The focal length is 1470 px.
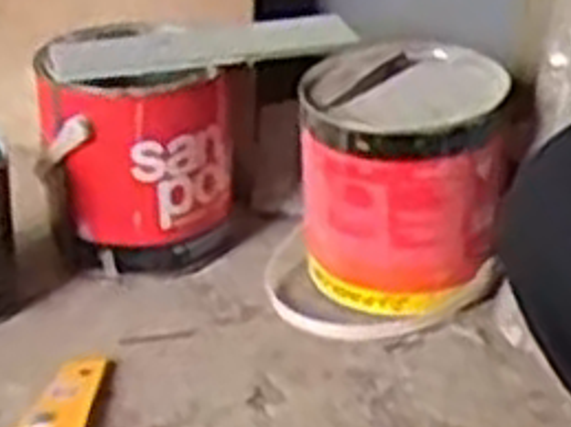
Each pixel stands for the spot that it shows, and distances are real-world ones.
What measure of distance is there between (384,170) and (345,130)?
0.040 m

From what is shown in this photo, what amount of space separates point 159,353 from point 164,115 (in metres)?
0.179

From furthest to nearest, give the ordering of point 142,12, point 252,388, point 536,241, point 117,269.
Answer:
point 142,12 > point 117,269 > point 252,388 > point 536,241

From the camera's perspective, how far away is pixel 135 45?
1143 millimetres

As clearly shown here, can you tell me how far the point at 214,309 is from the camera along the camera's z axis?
1120 mm

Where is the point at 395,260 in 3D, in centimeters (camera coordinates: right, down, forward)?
(8.2, 3.5, 108.8)

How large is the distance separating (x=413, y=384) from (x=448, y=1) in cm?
57.0

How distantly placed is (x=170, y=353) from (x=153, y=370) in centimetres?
3.1

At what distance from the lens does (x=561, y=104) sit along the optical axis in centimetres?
110.5

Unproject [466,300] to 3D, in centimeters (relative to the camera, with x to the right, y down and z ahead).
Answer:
(13.5, 6.5, 109.7)

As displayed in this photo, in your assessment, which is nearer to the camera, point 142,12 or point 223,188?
point 223,188

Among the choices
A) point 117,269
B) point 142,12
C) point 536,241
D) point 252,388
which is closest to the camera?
point 536,241

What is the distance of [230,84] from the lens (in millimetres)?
1126

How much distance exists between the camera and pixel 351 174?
1063 mm

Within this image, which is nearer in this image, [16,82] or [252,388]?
[252,388]

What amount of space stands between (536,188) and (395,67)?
0.545 metres

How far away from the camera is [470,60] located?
113.4cm

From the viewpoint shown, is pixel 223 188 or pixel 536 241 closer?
pixel 536 241

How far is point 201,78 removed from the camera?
1.115 metres

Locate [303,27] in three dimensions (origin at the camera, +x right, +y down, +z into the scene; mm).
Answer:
(14, -150, 1180)

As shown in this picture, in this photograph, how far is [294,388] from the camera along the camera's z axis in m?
1.010

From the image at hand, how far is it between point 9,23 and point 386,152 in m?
0.465

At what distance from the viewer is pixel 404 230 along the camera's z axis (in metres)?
1.051
